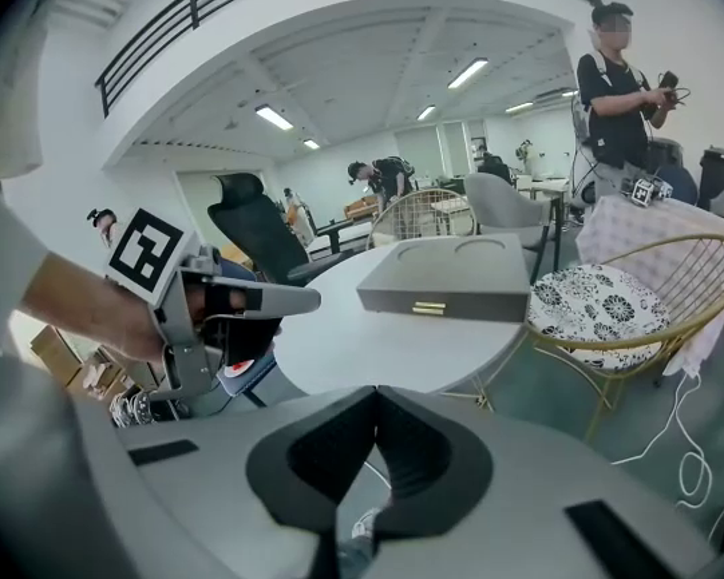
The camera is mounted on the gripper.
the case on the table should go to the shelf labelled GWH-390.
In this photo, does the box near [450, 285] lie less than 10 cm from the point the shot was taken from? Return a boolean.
false
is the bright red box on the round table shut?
the box is grey, not red
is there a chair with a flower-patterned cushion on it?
yes, there's a chair with a black and white flower-patterned cushion on the right.
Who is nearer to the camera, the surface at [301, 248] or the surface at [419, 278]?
the surface at [419, 278]
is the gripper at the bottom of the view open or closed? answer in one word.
closed
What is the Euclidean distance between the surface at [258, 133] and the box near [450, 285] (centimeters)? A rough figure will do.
about 488 cm
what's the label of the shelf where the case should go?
the case should go to the shelf labelled GWH-390.
